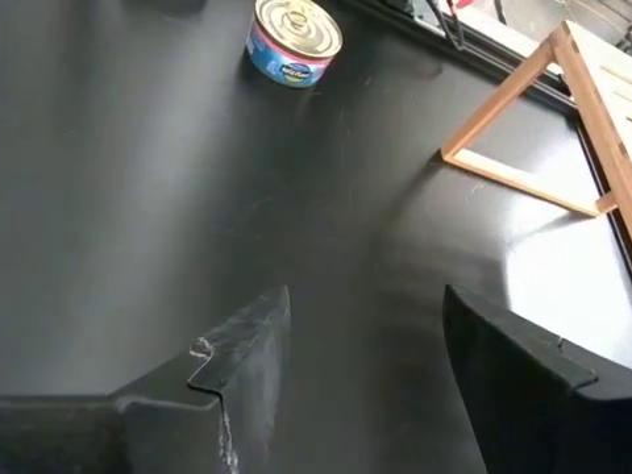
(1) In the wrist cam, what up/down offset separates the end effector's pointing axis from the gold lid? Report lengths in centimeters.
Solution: 9.9 up
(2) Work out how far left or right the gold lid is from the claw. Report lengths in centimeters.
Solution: 4.2 to the left
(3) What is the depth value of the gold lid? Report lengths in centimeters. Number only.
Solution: 39.6
